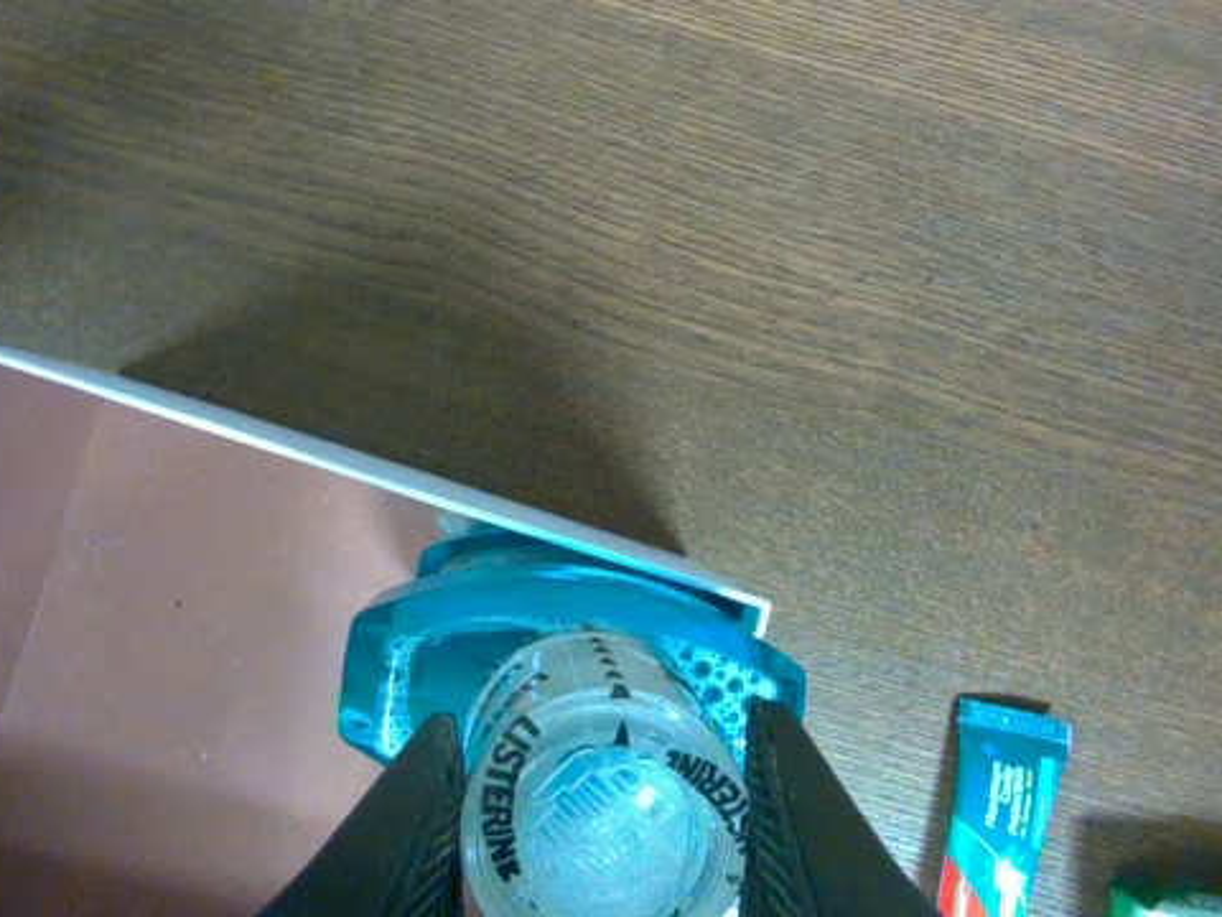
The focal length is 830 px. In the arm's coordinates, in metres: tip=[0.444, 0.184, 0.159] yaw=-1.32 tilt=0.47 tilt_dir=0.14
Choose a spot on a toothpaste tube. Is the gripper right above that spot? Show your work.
Toothpaste tube: at (1011, 739)
Spot straight below the gripper: (563, 759)
Gap right in the image ~ 0.150 m
Gap up in the image ~ -0.048 m (measured parallel to the ground, though from here the point appears above the landing spot)
Image right, in the arm's axes = (cos(yaw), sin(yaw)) = (cos(-1.32), sin(-1.32)) = (0.248, -0.969)
Image up, in the arm's axes = (-sin(yaw), cos(yaw)) = (0.969, 0.248)
Move = gap right * image right + gap up * image up = 0.150 * (0.248, -0.969) + (-0.048) * (0.969, 0.248) = (-0.009, -0.157) m
Target = tip + move = (0.444, 0.184) + (-0.009, -0.157) = (0.435, 0.027) m
Distance to move = sqrt((-0.009)**2 + (-0.157)**2) = 0.157 m
Lined up (within 0.02 m)? 0.157 >= 0.02, so no
